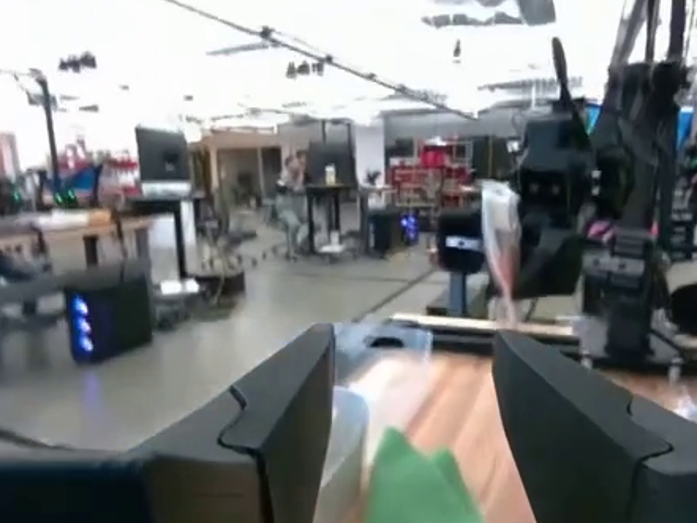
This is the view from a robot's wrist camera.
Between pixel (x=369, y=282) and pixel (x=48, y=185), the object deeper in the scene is pixel (x=369, y=282).
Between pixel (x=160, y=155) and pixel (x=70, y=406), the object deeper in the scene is pixel (x=160, y=155).
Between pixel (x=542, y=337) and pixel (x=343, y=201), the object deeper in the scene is pixel (x=343, y=201).
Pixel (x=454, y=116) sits 18.7 feet from the camera.
